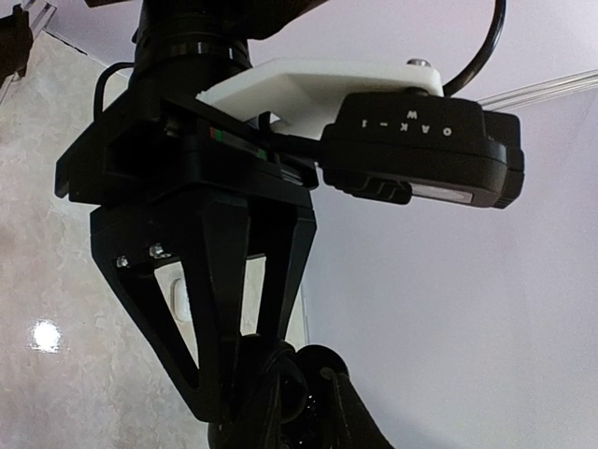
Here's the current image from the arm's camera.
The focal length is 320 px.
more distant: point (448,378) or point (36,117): point (448,378)
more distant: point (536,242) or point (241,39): point (536,242)
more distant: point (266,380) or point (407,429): point (407,429)
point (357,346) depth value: 0.705 meters
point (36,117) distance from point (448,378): 0.861 meters
